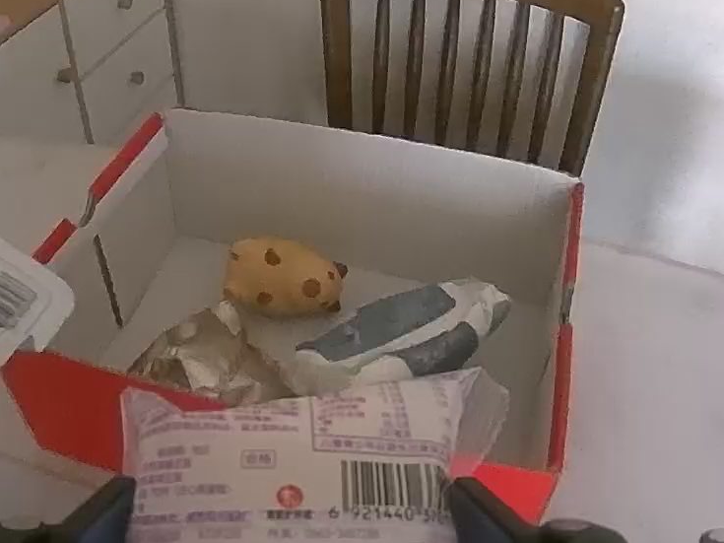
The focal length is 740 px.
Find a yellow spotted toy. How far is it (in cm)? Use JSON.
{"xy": [286, 278], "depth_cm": 45.5}
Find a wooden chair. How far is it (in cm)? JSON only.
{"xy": [468, 41], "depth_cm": 108.0}
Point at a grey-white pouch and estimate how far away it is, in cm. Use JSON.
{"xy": [404, 327], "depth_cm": 41.5}
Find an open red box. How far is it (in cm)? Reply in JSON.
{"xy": [561, 337], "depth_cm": 33.2}
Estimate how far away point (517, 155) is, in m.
1.156
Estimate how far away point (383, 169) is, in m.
0.451
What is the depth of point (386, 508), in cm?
12.3
